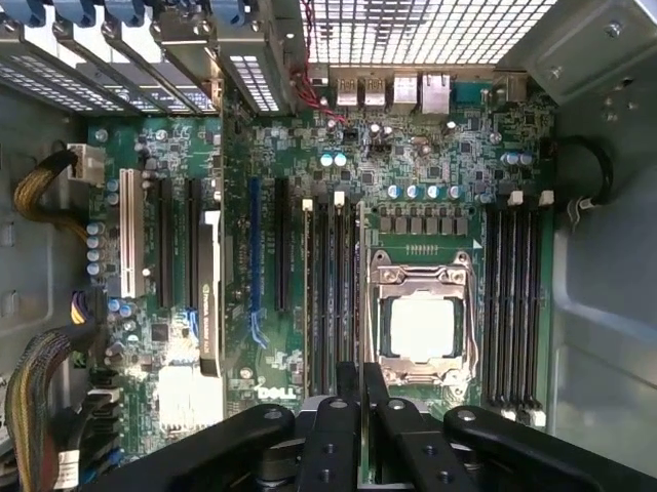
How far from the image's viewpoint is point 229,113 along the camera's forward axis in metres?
0.215

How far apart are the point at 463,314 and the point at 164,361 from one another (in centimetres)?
21.1

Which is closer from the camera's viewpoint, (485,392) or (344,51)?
(344,51)

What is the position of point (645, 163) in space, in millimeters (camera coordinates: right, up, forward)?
(156, 43, 197)

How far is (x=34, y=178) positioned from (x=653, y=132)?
31.1 cm

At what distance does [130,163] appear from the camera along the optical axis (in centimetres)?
27.7

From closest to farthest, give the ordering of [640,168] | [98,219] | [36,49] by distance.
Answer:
[36,49] → [640,168] → [98,219]

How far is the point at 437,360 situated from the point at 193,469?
0.738ft

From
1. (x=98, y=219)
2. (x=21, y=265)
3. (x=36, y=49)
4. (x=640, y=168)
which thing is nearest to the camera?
(x=36, y=49)

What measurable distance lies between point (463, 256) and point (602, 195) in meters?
0.088

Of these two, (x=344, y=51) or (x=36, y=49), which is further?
(x=344, y=51)

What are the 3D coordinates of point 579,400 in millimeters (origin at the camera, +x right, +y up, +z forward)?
(157, -93, 249)

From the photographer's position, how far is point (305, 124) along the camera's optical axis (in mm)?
276

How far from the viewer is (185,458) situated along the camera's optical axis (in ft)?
0.266

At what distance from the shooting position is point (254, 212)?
0.275 m

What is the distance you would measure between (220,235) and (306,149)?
0.099m

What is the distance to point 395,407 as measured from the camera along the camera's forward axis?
10.9 centimetres

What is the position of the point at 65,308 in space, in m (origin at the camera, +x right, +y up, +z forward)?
(-0.173, -0.038, 0.264)

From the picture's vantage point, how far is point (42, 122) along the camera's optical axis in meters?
0.244

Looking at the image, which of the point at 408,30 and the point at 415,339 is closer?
the point at 408,30

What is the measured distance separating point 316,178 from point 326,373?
134mm

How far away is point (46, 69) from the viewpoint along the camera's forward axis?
0.641 feet

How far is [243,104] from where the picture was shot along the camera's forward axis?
0.244 metres
